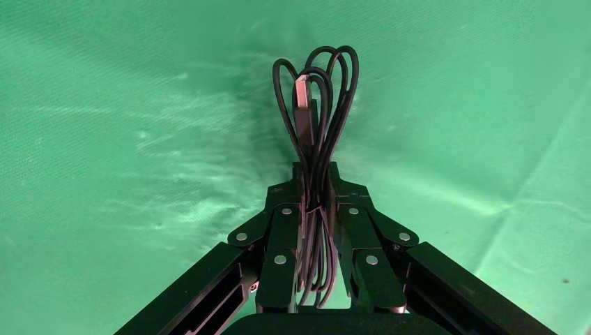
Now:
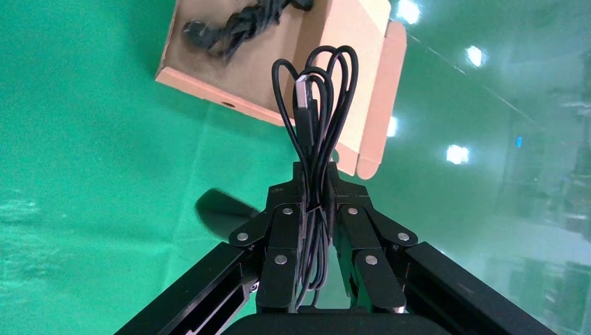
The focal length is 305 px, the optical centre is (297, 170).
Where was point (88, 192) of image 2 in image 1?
[436, 75]
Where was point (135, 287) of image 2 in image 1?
[452, 253]
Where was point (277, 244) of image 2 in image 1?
on the gripper
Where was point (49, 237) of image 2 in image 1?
[365, 150]
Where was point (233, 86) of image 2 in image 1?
out of view
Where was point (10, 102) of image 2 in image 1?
out of view
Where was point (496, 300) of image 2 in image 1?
on the gripper
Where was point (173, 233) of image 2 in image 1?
[527, 174]
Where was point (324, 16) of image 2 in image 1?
out of view
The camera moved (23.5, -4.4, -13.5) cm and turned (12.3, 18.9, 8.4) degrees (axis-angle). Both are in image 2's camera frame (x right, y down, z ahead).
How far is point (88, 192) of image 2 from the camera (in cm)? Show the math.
Same point in image 1: (436, 75)
Lens distortion: small
Corrected for the turn = (436, 75) rotated by (-12.3, -18.9, -8.4) degrees = (315, 138)
Parallax in x = 315 - 88 = 227 px
Pixels from centre = 315 - 297 = 18 px
Depth = (focal length × move right - pixels from centre × move ahead) / parallax = (305 × 23.5 - 18 × (-13.5)) / 227 = (7167.5 - (-243)) / 227 = 7410.5 / 227 = 32.6 cm
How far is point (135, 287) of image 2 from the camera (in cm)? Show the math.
Same point in image 1: (452, 253)
Lens distortion: small
Corrected for the turn = (452, 253) rotated by (-12.3, -18.9, -8.4) degrees = (361, 299)
Parallax in x = 361 - 135 = 226 px
Pixels from centre = 361 - 297 = 64 px
Depth = (focal length × move right - pixels from centre × move ahead) / parallax = (305 × 23.5 - 64 × (-13.5)) / 226 = (7167.5 - (-864)) / 226 = 8031.5 / 226 = 35.5 cm
